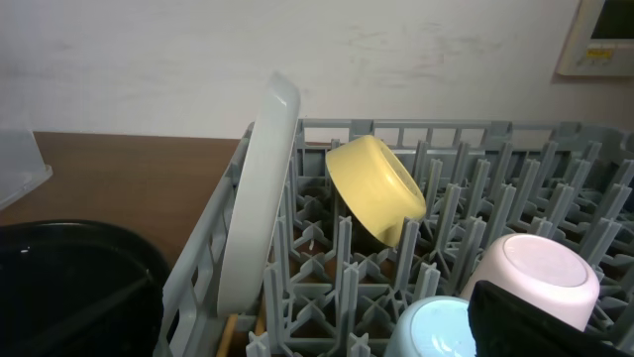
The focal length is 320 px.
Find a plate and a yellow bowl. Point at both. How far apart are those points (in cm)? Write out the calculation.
Plate: pixel (260, 199), depth ≈ 16.8 cm
Yellow bowl: pixel (375, 188), depth ≈ 28.3 cm
Offset across the image ≈ 8.2 cm
Depth offset = 28.3 - 16.8 = 11.5 cm
Total distance = √(offset across the image² + depth offset²) = √(8.2² + 11.5²) = 14.1 cm
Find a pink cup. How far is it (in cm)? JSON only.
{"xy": [535, 273], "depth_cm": 18.5}
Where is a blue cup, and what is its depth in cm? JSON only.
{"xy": [436, 332], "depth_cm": 15.0}
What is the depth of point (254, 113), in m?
0.611
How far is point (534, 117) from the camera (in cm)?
57.1
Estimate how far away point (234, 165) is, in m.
0.320
